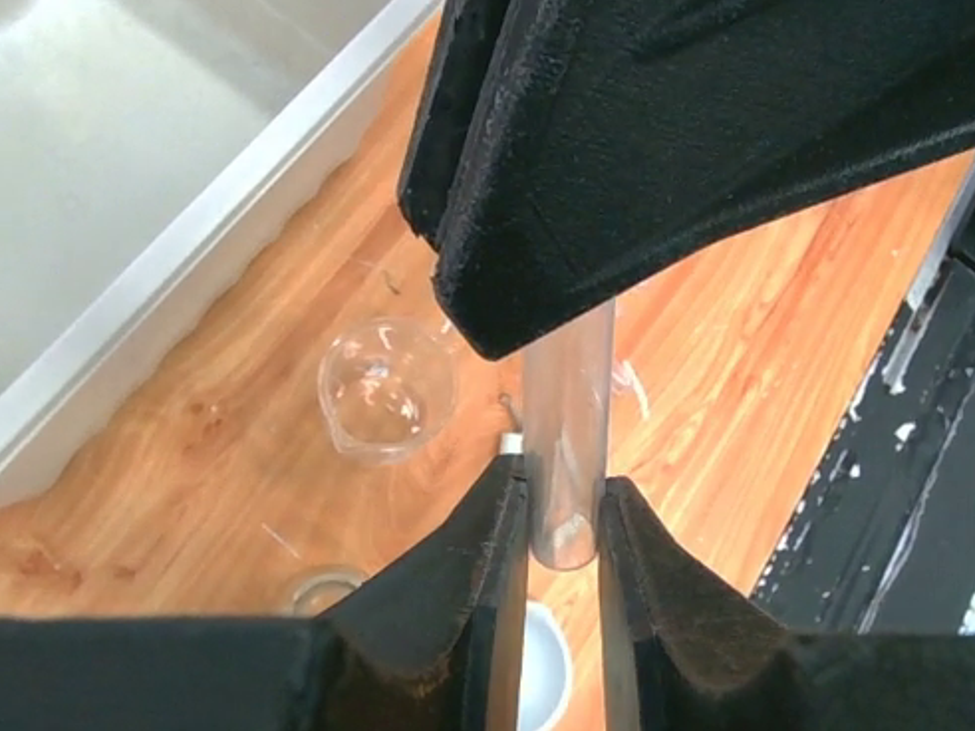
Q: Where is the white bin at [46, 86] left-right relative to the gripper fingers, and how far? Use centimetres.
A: About 25.7 cm to the left, I think.
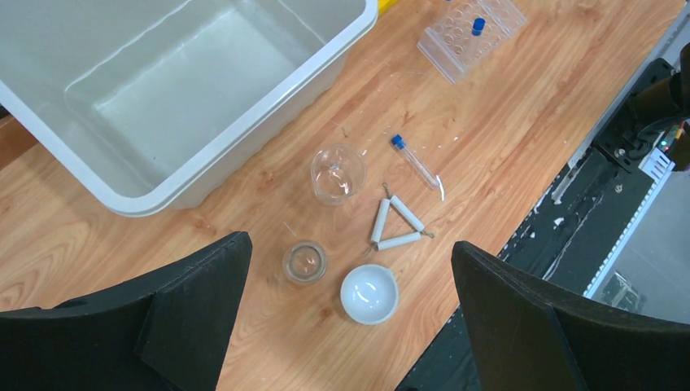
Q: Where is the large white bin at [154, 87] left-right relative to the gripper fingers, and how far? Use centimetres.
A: About 23.9 cm to the left, I think.
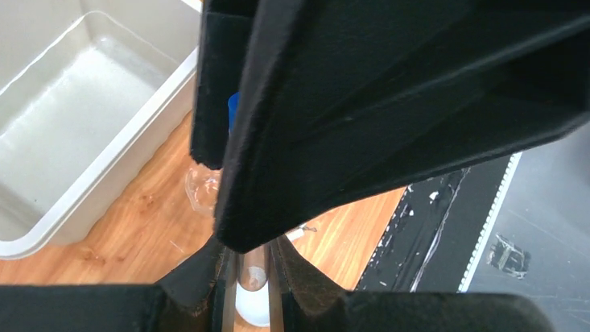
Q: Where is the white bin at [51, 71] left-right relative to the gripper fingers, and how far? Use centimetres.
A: About 26.4 cm to the left, I think.
